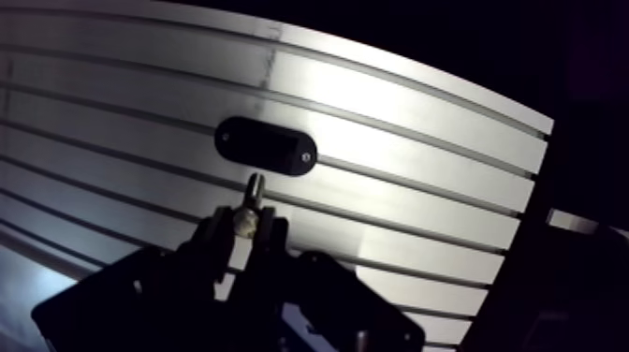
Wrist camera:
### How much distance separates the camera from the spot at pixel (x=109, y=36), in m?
Approx. 0.322 metres

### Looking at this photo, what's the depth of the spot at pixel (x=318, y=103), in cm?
Approx. 35.2 centimetres

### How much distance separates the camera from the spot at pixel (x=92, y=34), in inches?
Approx. 12.6 inches

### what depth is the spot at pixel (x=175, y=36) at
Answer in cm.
Approx. 32.6 centimetres

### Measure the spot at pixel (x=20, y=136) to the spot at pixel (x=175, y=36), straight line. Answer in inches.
Approx. 10.0 inches

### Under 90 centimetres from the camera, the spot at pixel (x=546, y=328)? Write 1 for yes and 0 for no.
0

